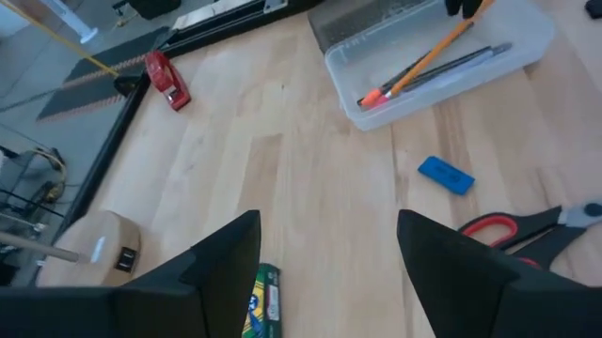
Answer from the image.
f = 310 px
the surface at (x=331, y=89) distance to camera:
0.416 metres
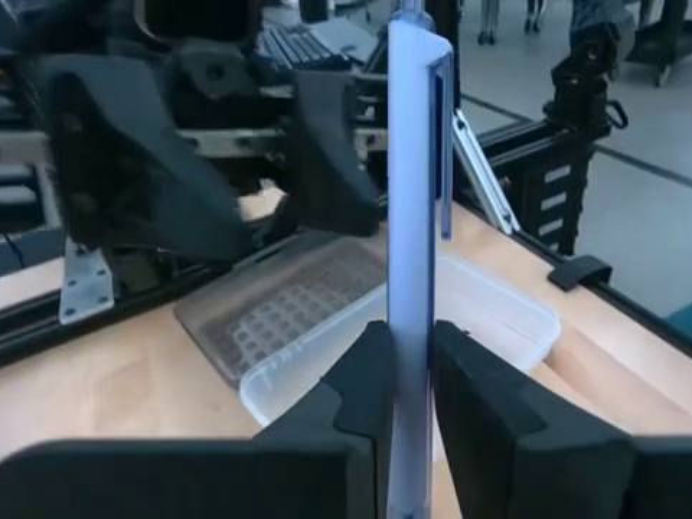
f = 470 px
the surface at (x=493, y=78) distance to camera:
3.149 metres
